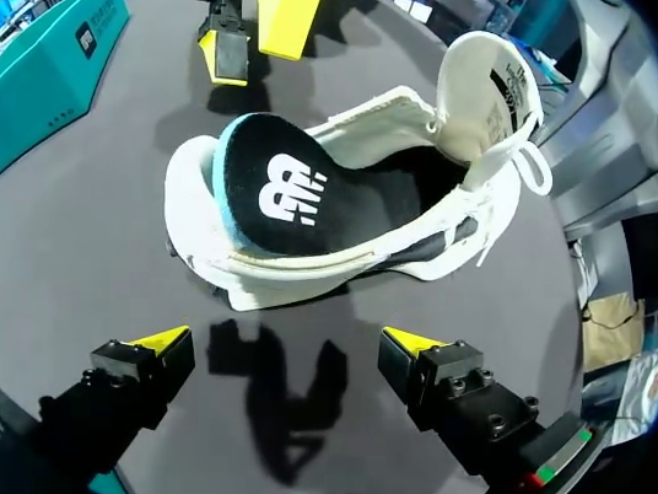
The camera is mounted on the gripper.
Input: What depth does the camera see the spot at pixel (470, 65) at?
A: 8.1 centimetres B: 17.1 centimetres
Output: A
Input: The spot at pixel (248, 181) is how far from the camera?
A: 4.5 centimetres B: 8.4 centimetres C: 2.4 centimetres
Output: B
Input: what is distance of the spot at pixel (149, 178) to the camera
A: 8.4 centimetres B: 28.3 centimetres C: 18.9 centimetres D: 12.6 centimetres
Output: C
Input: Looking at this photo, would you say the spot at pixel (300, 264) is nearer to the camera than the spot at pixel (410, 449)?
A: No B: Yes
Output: B
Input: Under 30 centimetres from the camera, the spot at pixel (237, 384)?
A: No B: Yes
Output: B
